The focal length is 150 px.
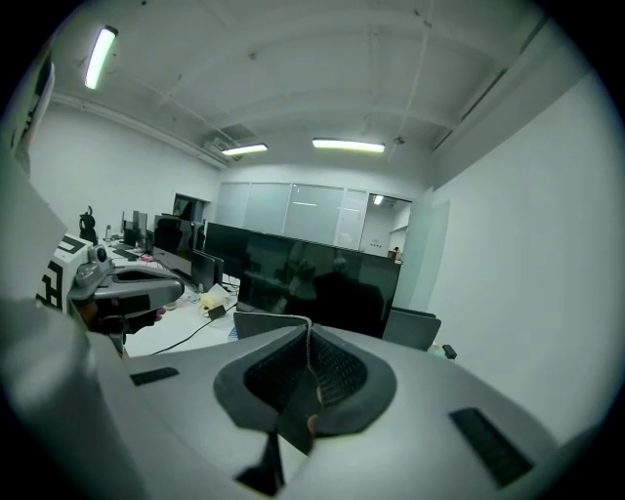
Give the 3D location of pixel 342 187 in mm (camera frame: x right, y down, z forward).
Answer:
(600, -1286, 2748)

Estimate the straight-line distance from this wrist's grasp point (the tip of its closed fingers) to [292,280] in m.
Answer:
0.441

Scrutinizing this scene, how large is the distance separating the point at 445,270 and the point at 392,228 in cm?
163.9

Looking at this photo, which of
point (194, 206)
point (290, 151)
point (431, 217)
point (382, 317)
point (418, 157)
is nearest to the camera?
point (382, 317)

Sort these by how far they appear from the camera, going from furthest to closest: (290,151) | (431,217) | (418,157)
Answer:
(290,151) > (418,157) > (431,217)

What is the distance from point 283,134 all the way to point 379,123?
2132mm

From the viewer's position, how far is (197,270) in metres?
0.815

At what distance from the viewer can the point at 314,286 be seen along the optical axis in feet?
1.710

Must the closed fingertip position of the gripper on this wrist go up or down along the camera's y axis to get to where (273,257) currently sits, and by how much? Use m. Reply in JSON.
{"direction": "up", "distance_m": 0.036}

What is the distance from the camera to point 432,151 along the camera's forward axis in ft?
7.136

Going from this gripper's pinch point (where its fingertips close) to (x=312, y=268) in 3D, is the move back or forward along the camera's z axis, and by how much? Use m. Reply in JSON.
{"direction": "forward", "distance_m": 0.421}

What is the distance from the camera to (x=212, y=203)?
140.70 inches

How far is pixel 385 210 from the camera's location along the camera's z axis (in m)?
2.933

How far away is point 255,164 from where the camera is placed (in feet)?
10.465

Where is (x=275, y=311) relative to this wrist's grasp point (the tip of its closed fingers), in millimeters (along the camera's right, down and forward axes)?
(-133, 174, 438)

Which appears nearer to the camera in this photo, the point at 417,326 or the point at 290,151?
the point at 417,326

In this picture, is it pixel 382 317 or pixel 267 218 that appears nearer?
pixel 382 317

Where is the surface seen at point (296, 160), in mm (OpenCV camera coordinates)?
(-341, -2023, 2916)

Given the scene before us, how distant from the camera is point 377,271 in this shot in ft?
1.578

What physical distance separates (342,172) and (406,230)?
1.713m

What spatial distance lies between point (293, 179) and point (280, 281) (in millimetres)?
2977

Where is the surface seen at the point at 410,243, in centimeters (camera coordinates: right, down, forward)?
(173.0, -16.3, 230.7)

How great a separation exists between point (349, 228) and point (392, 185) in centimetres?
119.8

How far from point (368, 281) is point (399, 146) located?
3324 mm

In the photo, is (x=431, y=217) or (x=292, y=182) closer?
(x=431, y=217)

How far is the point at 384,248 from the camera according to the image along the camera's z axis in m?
3.038

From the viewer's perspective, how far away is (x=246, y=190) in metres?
3.313
